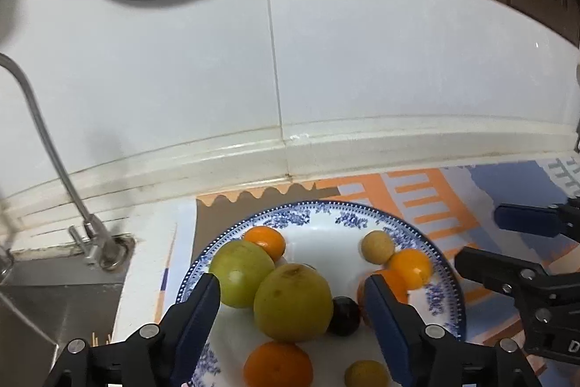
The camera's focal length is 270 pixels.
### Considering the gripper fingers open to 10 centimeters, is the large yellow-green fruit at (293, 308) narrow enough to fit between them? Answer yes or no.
yes

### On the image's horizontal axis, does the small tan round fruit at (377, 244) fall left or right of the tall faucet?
right

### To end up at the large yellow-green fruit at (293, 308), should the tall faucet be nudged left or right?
right

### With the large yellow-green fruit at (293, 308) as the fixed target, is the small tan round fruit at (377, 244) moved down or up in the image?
down

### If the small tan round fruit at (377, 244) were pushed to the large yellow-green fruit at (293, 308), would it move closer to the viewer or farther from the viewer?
closer

